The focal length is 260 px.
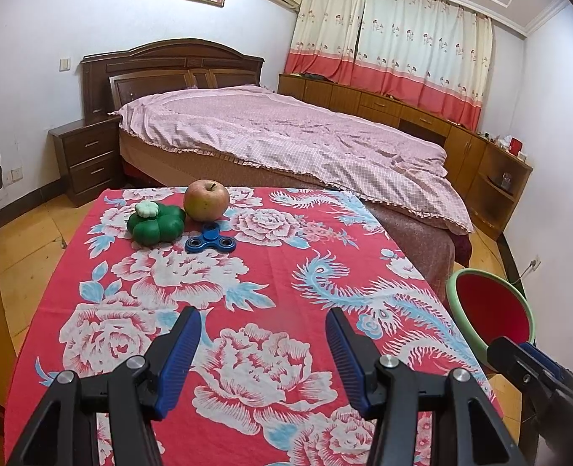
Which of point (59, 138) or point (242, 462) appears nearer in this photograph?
point (242, 462)

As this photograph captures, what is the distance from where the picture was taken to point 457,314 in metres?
0.35

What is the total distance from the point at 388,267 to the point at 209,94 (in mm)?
1949

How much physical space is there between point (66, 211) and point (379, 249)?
67.89 inches

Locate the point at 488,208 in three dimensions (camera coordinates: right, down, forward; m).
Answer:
(2.046, -0.269, 2.025)

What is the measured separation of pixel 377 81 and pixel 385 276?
3.26m

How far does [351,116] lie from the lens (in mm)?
2107

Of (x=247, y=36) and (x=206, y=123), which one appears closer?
(x=206, y=123)

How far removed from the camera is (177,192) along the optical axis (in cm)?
47.5

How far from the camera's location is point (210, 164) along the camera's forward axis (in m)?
1.04

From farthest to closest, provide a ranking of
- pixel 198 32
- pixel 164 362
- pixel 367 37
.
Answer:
1. pixel 367 37
2. pixel 198 32
3. pixel 164 362

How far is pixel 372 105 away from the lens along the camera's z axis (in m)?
2.69

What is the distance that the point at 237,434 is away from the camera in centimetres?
16.6

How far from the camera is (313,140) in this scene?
119.1cm

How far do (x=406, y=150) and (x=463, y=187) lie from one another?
1506 mm

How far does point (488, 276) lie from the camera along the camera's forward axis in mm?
449

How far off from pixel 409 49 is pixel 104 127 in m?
3.31

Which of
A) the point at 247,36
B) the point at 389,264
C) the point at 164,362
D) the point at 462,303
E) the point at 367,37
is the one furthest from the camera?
the point at 367,37

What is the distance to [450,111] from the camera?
243.9 cm

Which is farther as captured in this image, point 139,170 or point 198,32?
point 198,32

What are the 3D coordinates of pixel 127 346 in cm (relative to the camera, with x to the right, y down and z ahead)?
(-16.1, 11.5, 20.9)

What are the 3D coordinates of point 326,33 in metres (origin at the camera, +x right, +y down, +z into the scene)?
(0.591, -2.637, 2.653)

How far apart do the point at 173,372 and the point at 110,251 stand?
1.050ft
